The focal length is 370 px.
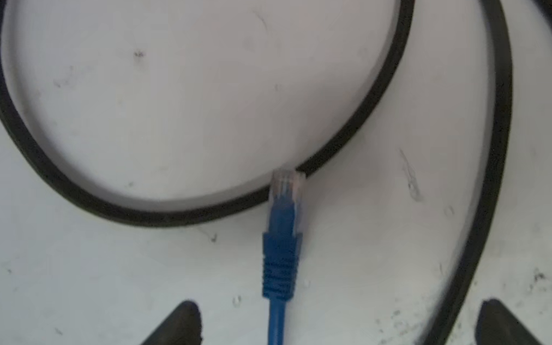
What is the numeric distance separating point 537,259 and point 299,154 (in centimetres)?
10.4

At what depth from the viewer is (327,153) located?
5.99 inches

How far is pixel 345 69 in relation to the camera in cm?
15.4

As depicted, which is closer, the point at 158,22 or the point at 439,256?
the point at 439,256

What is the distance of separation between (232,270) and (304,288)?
30 mm

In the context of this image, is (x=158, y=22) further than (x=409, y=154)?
Yes

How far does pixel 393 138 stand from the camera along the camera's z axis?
15.0cm

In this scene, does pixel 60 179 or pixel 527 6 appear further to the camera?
pixel 60 179

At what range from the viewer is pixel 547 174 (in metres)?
0.137

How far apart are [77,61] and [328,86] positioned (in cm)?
11.2

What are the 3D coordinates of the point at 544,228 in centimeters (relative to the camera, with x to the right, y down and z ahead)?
(10.9, 2.2, 13.8)

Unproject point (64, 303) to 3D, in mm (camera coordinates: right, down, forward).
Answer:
(-82, 47, 175)

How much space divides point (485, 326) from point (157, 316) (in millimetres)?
125

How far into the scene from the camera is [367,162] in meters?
0.152

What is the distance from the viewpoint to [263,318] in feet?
0.524

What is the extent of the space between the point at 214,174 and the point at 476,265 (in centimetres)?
11.1

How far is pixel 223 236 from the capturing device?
0.163 meters

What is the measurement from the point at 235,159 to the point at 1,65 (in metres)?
0.110

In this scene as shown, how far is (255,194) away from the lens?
158mm

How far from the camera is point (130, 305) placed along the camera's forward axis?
170 millimetres

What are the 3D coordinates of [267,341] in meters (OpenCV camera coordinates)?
(-0.001, 0.059, 0.155)
